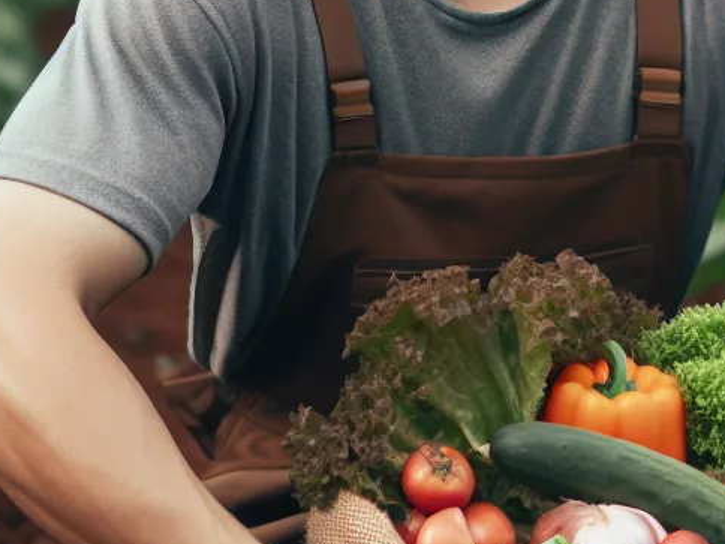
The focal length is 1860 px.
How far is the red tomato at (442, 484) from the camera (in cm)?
232.4
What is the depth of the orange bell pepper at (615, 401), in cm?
244.7
